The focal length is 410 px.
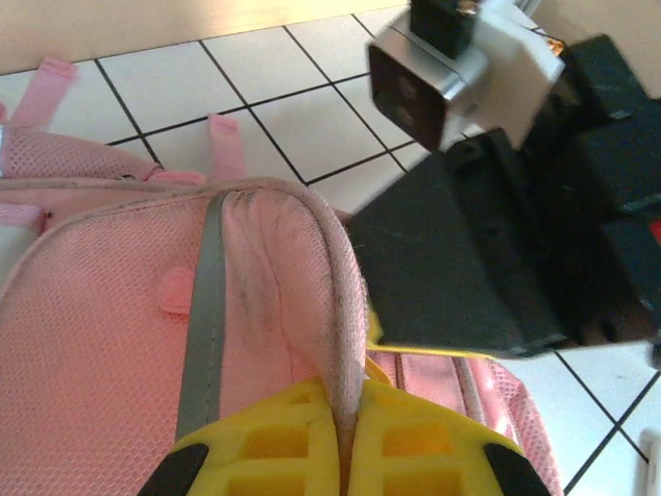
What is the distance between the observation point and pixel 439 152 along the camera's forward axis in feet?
0.391

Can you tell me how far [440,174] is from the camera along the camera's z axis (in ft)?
0.384

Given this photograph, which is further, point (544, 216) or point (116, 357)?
point (116, 357)

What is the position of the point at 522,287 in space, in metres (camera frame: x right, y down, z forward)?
(0.051, 0.010, 0.110)

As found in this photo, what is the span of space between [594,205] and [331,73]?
39.7 cm

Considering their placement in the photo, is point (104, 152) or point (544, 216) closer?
point (544, 216)

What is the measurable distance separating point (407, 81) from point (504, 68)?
0.033 m

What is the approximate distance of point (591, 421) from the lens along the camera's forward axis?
0.313m

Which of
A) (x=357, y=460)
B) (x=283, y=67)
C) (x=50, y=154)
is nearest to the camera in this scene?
(x=357, y=460)

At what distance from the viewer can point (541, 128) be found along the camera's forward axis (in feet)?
0.370

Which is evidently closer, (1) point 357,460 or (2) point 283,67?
(1) point 357,460

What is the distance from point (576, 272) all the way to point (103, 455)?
204 mm

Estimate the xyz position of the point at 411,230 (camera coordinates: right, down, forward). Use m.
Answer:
(0.022, -0.005, 0.114)

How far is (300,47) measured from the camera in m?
0.449

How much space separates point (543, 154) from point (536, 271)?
33 millimetres

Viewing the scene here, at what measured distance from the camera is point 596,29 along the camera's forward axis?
2.015 ft

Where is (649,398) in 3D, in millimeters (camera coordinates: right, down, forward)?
(264, 125, 337)

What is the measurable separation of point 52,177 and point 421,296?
25.8cm

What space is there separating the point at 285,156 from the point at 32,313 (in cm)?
22.6

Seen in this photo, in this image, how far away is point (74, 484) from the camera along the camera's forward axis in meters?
0.178

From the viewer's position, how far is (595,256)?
0.300 feet

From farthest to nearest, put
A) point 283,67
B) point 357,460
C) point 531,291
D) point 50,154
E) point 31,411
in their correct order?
point 283,67
point 50,154
point 31,411
point 531,291
point 357,460

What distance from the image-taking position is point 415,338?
0.106 meters
